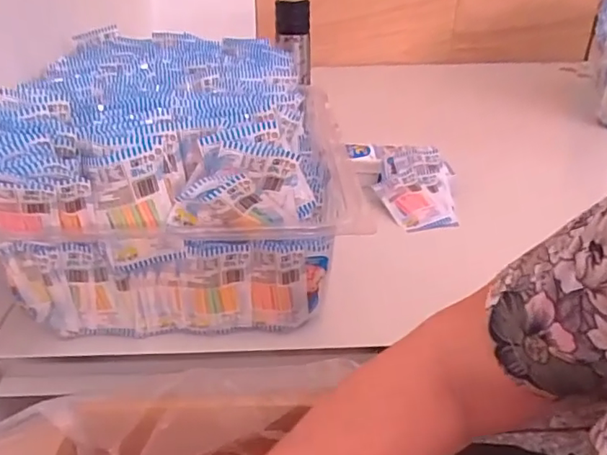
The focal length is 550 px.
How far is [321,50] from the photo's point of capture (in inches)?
60.14

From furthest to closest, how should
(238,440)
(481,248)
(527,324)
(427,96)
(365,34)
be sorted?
(365,34), (427,96), (481,248), (238,440), (527,324)

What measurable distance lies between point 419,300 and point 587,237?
0.848 meters

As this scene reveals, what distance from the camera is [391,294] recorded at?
1103 millimetres

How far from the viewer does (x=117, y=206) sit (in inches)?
16.99

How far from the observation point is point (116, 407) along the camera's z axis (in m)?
0.416

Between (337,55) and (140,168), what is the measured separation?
1223 mm

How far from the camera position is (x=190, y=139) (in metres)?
0.461

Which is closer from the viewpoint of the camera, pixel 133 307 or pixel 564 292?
pixel 564 292

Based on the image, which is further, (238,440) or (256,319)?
(256,319)

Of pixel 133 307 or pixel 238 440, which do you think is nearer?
pixel 238 440

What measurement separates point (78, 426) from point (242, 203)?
204mm

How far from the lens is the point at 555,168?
109.0 centimetres

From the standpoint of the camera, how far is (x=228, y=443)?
0.399m

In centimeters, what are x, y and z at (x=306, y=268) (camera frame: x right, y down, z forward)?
(0.2, 3.5, 48.0)

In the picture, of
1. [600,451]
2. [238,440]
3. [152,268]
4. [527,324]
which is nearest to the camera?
[600,451]

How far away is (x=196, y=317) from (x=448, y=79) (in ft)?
3.810

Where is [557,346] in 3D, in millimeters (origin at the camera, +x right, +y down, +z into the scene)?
(125, 59, 277)

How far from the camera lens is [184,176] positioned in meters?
0.455

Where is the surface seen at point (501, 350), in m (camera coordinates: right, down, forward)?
(0.106, 0.066, 0.300)

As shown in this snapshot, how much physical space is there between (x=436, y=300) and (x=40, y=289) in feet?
2.647

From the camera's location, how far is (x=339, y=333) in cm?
109.9

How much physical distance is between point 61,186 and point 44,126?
0.206 feet
